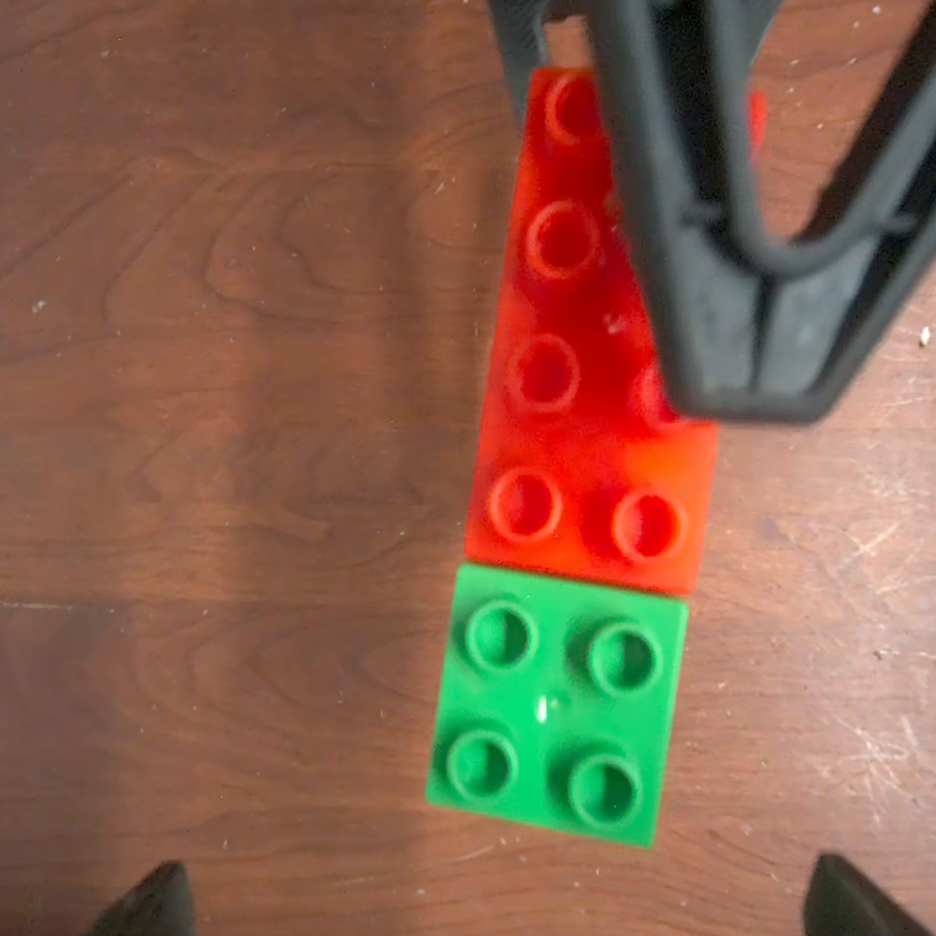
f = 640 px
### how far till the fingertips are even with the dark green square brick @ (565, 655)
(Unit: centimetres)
0.6

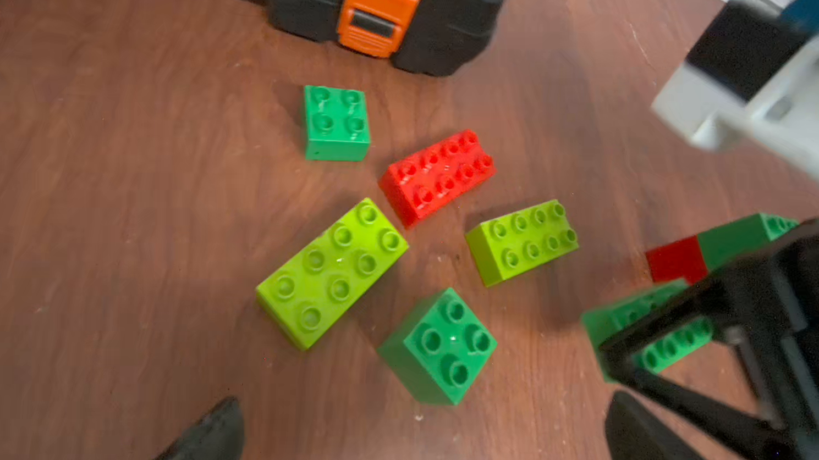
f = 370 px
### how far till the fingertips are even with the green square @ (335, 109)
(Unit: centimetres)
13.4

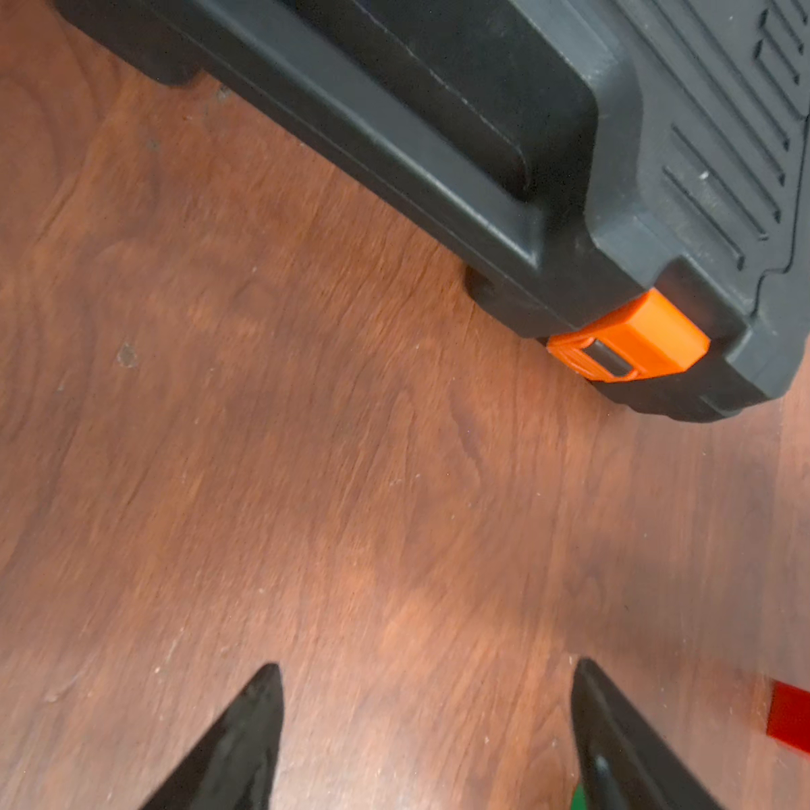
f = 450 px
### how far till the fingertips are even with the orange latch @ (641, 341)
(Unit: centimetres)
10.0

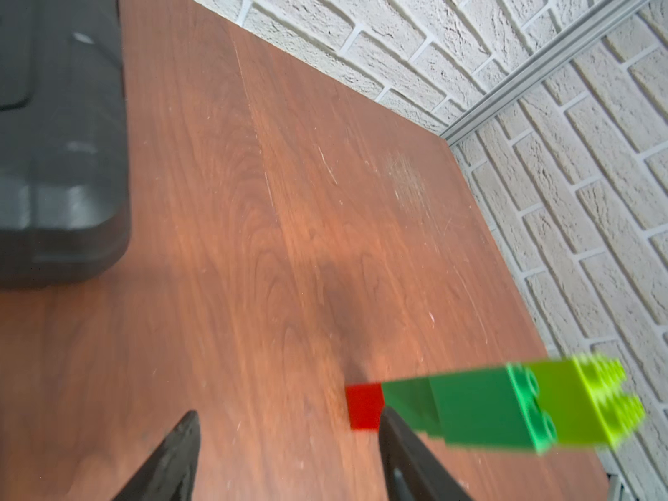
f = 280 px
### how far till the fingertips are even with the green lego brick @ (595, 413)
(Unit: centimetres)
1.3

